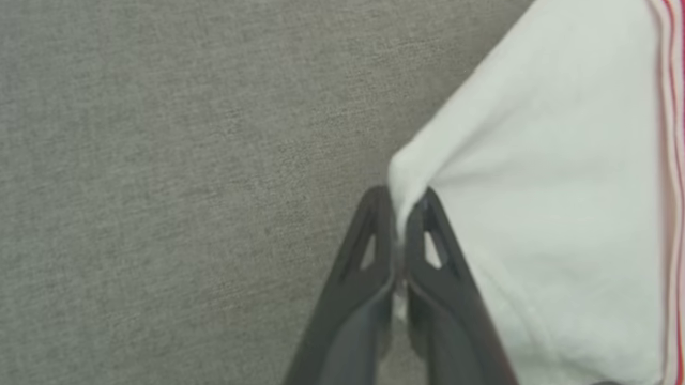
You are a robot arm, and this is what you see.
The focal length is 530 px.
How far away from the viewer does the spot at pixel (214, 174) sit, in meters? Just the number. 0.201
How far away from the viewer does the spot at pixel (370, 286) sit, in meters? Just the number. 0.079
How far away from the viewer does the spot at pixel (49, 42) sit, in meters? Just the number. 0.213
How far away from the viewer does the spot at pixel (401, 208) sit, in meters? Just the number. 0.097
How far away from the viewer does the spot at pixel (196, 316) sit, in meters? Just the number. 0.187
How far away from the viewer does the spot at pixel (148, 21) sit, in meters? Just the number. 0.219
